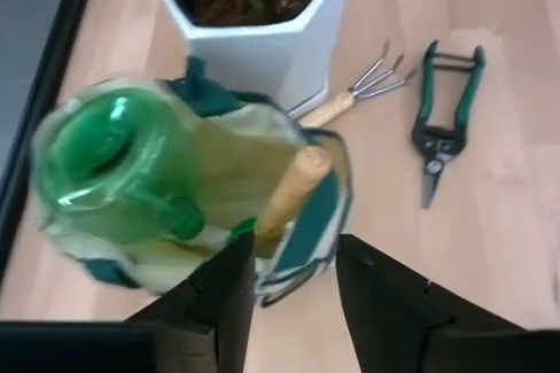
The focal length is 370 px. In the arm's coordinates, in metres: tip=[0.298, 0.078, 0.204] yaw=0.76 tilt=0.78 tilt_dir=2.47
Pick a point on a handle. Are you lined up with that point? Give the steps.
Handle: pixel (340, 105)
Where the gripper would land if it went straight down: (310, 313)
Offset right in the image ≈ 0.039 m
Offset up in the image ≈ 0.188 m
Image right, in the arm's axes = (cos(yaw), sin(yaw)) = (cos(0.76), sin(0.76)) = (0.725, 0.689)
Image up, in the arm's axes = (-sin(yaw), cos(yaw)) = (-0.689, 0.725)
Move = offset right × image right + offset up × image up = 0.039 × (0.725, 0.689) + 0.188 × (-0.689, 0.725) = (-0.101, 0.163) m
Target = tip + move = (0.298, 0.078) + (-0.101, 0.163) = (0.197, 0.241) m
Length of the move = √((-0.101)² + 0.163²) = 0.192 m
Lined up (within 0.02 m)? 0.192 ≥ 0.02, so no
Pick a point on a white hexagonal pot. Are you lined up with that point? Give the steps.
White hexagonal pot: pixel (269, 60)
Where the gripper would land if it went straight down: (310, 313)
Offset right in the image ≈ -0.018 m
Offset up in the image ≈ 0.163 m
Image right, in the arm's axes = (cos(yaw), sin(yaw)) = (cos(0.76), sin(0.76)) = (0.725, 0.689)
Image up, in the arm's axes = (-sin(yaw), cos(yaw)) = (-0.689, 0.725)
Move = offset right × image right + offset up × image up = -0.018 × (0.725, 0.689) + 0.163 × (-0.689, 0.725) = (-0.125, 0.106) m
Target = tip + move = (0.298, 0.078) + (-0.125, 0.106) = (0.173, 0.184) m
Length of the move = √((-0.125)² + 0.106²) = 0.164 m
Lined up (within 0.02 m)? 0.164 ≥ 0.02, so no
